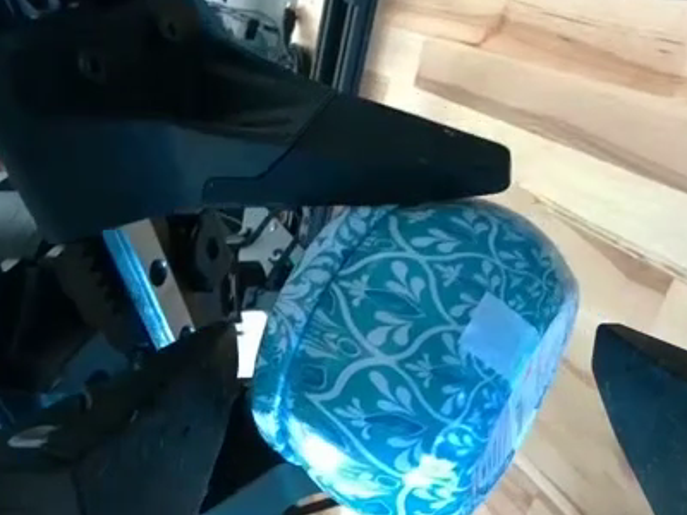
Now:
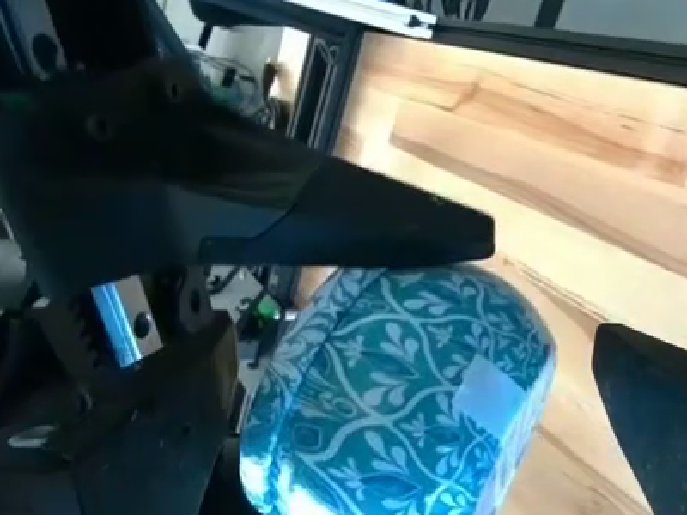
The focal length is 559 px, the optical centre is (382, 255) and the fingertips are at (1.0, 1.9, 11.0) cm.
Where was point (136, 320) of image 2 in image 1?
[151, 267]
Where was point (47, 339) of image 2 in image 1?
[63, 288]
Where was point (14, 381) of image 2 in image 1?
[35, 327]
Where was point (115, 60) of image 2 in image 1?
out of view
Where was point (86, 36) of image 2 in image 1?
out of view
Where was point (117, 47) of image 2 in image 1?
out of view
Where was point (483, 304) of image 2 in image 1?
[495, 241]
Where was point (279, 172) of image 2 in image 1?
[283, 108]
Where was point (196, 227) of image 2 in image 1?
[198, 168]
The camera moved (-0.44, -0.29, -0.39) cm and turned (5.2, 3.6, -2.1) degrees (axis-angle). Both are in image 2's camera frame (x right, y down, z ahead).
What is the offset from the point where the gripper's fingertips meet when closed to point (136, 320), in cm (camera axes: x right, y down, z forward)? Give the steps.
Same point in image 1: (151, 267)
Lens distortion: small
Corrected for the turn = (151, 267) rotated by (-5.2, -3.6, 2.1) degrees = (106, 310)
Shift in x = 106 - 136 = -30 px
Pixels from centre = 106 - 382 = -276 px
Depth = (focal length · move right - pixels from centre · move ahead) / shift = (559 · (-0.44) - (-276) · (-0.39)) / (-30) = (-245.96 - 107.64) / (-30) = -353.6 / (-30) = 11.8 cm
Right of the camera = (x - centre x) · depth / focal length = (136 - 382) · 11.8 / 559 = -5.2 cm
Down from the camera = (y - centre y) · depth / focal length = (320 - 255) · 11.8 / 559 = 1.4 cm
From the fingertips = (right, down, depth) - fingertips = (-5.2, 1.4, 11.8) - (1.0, 1.9, 11.0) = (-6.2, -0.5, 0.8) cm
Is that point where the fingertips would close? no
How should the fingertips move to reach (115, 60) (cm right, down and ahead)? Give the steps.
Same point in image 1: out of view, so can't triangulate
Estimated depth ≈ 11.5 cm
Right of the camera = (x - centre x) · depth / focal length = (115 - 382) · 11.5 / 559 = -5.5 cm
Down from the camera = (y - centre y) · depth / focal length = (60 - 255) · 11.5 / 559 = -4.0 cm
From the fingertips = (right, down, depth) - fingertips = (-5.5, -4.0, 11.5) - (1.0, 1.9, 11.0) = (-6.5, -5.9, 0.5) cm
Is that point where the fingertips would close? no
